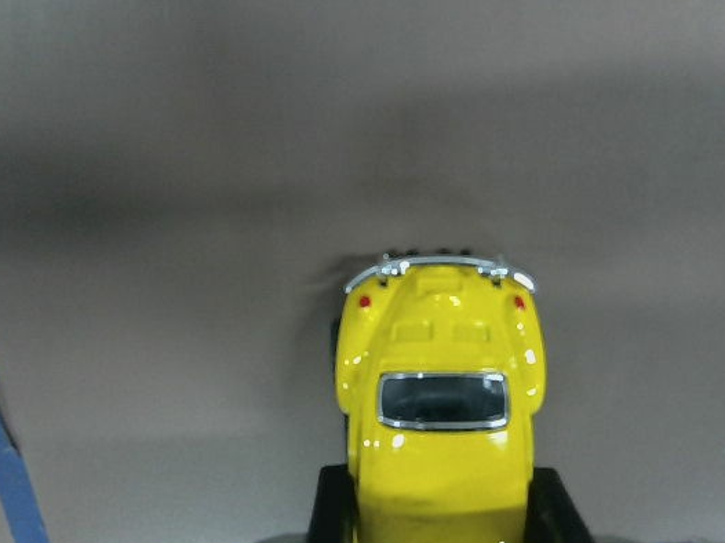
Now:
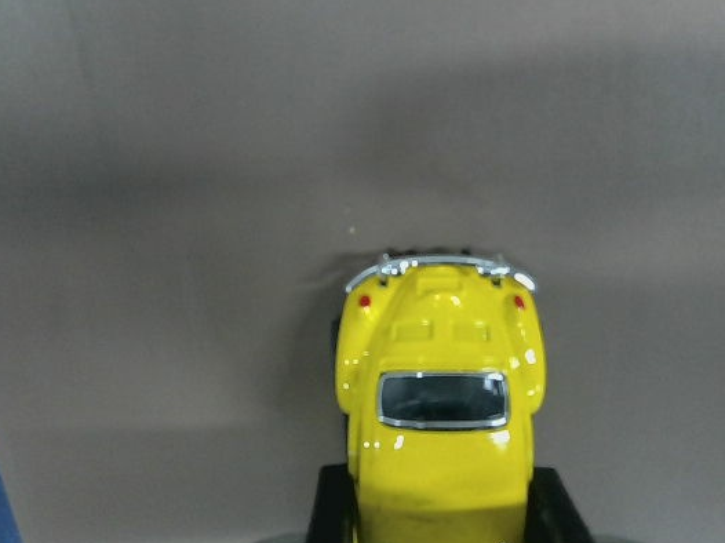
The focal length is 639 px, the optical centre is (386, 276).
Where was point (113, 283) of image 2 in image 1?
[83, 4]
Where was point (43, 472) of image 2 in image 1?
[9, 258]
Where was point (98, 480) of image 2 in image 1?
[71, 269]
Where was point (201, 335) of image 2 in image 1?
[186, 75]
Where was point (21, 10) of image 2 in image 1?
out of view
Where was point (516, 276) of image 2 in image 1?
moved
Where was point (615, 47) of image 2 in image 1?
out of view
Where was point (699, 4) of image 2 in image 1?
out of view
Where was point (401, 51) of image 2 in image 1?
out of view
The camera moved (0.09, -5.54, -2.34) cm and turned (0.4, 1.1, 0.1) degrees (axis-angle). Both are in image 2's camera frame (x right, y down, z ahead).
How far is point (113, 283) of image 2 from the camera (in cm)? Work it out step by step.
Same point in image 1: (83, 4)
Lens distortion: small
Without the rotation = (83, 4) rotated by (-0.4, -1.1, -0.1) degrees = (68, 7)
Shift in y = 7 - 283 = -276 px
Pixels from centre = 7 - 276 = -269 px
Depth = (focal length * move down - pixels from centre * move ahead) / shift = (639 * (-5.54) - (-269) * (-2.34)) / (-276) = (-3540.06 - 629.46) / (-276) = -4169.52 / (-276) = 15.1 cm
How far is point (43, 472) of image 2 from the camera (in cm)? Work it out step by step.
Same point in image 1: (9, 258)
Lens distortion: small
Without the rotation = (9, 258) rotated by (-0.4, -1.1, -0.1) degrees = (-8, 263)
Shift in y = 263 - 472 = -209 px
Pixels from centre = 263 - 276 = -13 px
Depth = (focal length * move down - pixels from centre * move ahead) / shift = (639 * (-5.54) - (-13) * (-2.34)) / (-209) = (-3540.06 - 30.42) / (-209) = -3570.48 / (-209) = 17.1 cm
